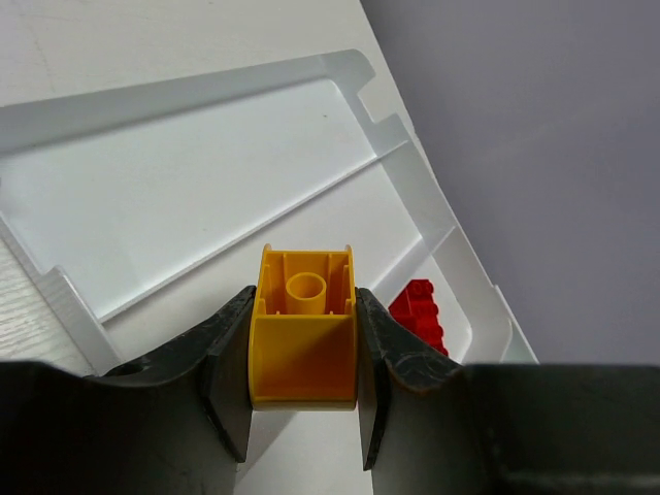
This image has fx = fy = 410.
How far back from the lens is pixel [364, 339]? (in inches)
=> 3.9in
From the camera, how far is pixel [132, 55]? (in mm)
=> 216mm
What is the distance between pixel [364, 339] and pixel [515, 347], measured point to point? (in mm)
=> 302mm
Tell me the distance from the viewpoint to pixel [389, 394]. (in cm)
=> 6.1cm
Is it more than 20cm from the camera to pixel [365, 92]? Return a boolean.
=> true
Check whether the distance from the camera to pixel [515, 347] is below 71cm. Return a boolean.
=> true
